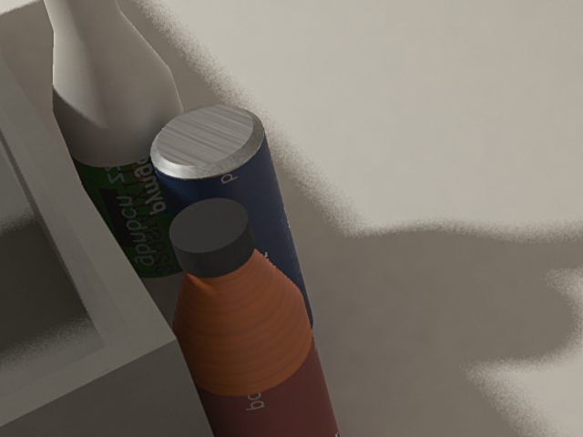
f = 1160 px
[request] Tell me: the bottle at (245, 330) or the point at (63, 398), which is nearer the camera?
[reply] The point at (63, 398)
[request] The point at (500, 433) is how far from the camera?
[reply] About 53.6 centimeters
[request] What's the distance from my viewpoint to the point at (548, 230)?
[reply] About 62.9 centimeters
